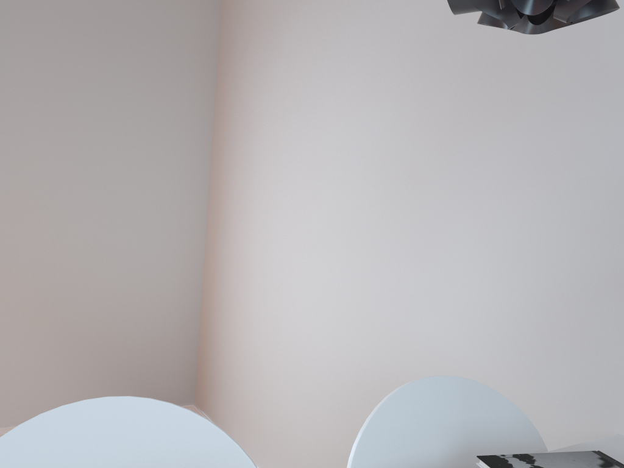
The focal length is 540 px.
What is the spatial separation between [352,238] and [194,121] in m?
1.44

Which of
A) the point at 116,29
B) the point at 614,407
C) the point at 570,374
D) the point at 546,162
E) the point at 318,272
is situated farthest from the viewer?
the point at 116,29

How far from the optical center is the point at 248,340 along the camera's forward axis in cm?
241

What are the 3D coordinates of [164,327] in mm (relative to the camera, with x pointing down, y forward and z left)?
(525, 2845, 693)

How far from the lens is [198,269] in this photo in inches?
115

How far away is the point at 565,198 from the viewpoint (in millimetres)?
1135

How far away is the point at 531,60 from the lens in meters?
1.22

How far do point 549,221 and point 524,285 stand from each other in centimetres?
15

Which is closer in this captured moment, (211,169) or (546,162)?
(546,162)

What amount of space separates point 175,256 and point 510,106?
2004 millimetres

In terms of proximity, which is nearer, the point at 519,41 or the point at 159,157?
the point at 519,41

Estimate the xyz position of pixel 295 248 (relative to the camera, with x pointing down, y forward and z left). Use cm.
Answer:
(8, 209, 0)

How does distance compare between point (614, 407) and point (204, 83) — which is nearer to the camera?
point (614, 407)

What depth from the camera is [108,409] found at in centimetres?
72

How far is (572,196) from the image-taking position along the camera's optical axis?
112cm

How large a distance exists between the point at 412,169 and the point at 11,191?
73.3 inches

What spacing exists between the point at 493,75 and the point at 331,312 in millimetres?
929

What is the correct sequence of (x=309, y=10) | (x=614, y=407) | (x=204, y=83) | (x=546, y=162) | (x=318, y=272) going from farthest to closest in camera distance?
(x=204, y=83) → (x=309, y=10) → (x=318, y=272) → (x=546, y=162) → (x=614, y=407)

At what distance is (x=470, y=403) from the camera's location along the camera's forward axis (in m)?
0.94

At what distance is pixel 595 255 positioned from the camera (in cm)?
107

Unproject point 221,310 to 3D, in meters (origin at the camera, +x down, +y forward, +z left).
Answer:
(0.41, 2.69, 0.37)

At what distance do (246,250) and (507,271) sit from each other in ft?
4.65

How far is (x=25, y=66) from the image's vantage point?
245 centimetres
